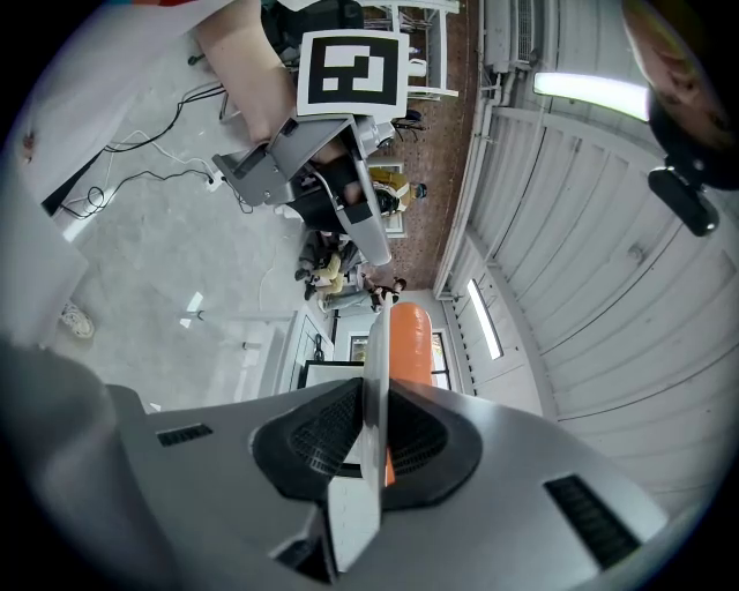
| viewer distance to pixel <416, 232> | 3.115 meters |
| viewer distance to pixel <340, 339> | 3.894 meters |
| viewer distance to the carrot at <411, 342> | 0.123 meters |
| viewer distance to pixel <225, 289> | 1.122 meters |
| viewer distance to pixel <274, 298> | 1.789 meters |
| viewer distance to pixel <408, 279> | 4.161 meters |
